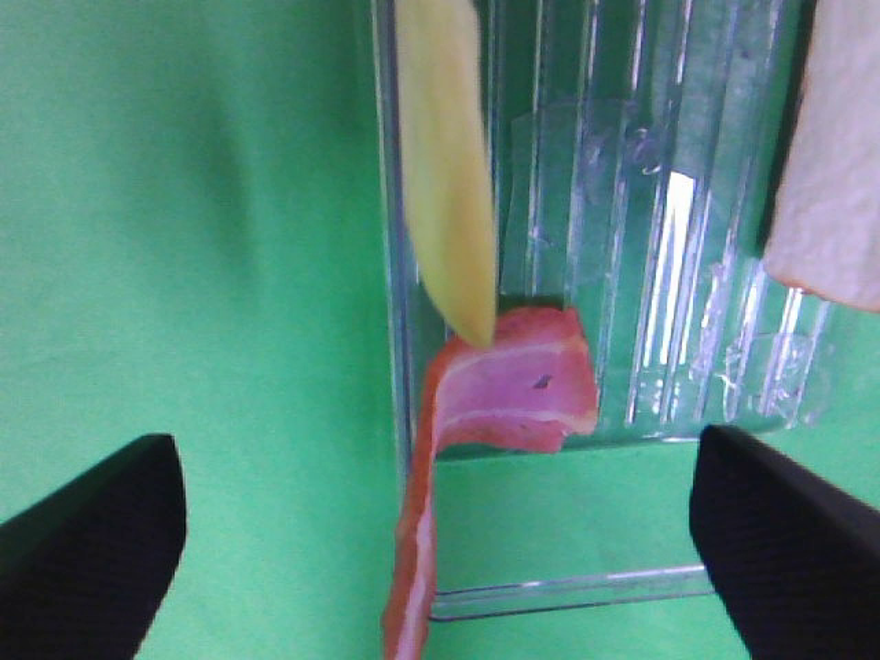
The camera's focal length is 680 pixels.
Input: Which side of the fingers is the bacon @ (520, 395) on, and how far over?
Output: right: 2.5 cm
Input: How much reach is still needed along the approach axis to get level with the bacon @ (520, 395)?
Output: 7.3 cm
